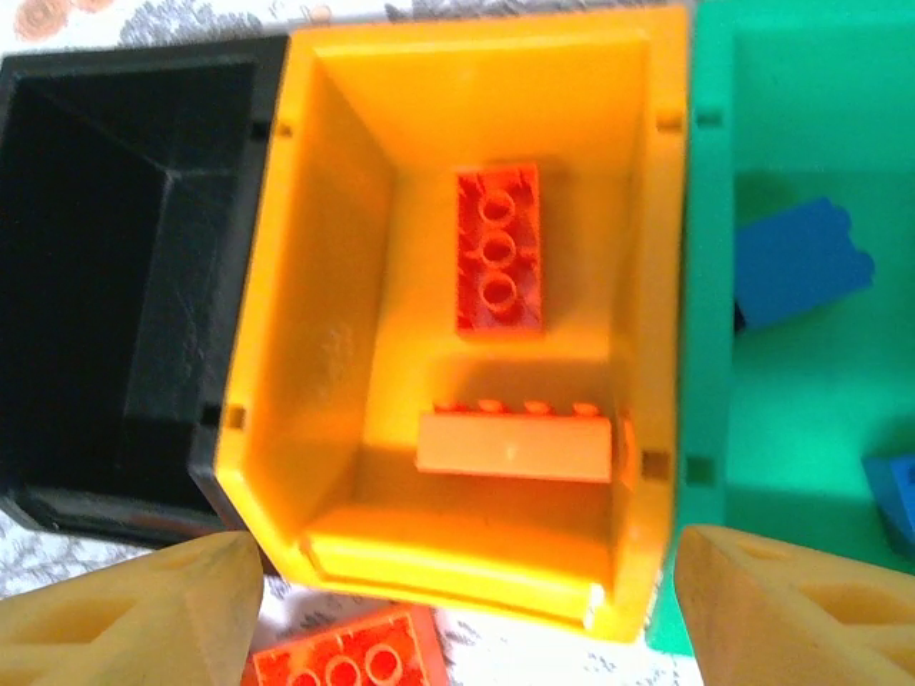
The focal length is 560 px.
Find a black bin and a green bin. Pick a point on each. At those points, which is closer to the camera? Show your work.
Black bin: at (122, 273), depth ~ 25.2 cm
Green bin: at (801, 402), depth ~ 19.4 cm
Compare the depths: 19.4 < 25.2
Closer to the camera: green bin
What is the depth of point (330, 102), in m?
0.183
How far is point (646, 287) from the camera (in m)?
0.139
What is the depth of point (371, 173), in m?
0.216
